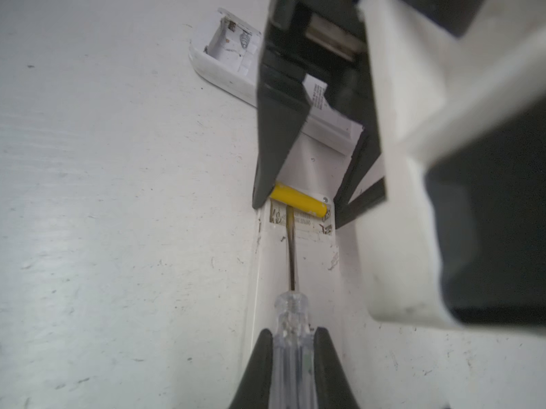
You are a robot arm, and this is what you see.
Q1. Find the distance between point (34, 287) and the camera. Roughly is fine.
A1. approx. 10 centimetres

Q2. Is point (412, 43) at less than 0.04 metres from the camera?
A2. no

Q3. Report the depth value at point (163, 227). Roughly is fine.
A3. approx. 13 centimetres

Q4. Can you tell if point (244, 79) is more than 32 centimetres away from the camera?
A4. no

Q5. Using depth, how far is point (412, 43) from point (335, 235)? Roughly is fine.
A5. approx. 12 centimetres

